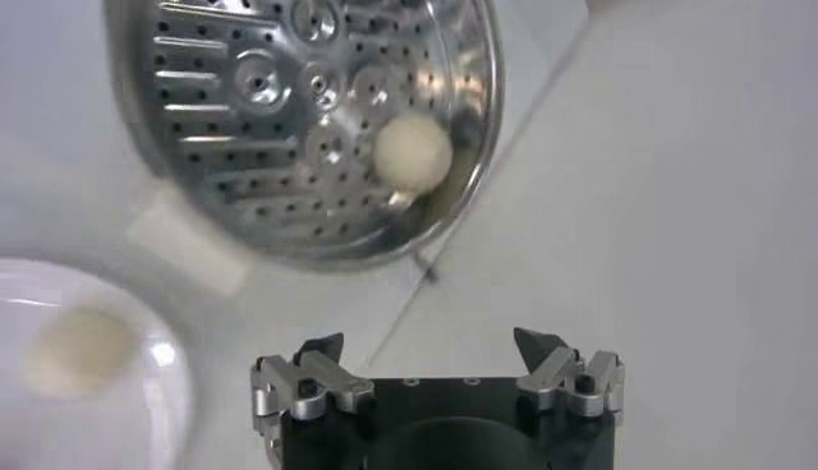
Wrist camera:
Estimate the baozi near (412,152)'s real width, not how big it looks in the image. About 6.9 cm.
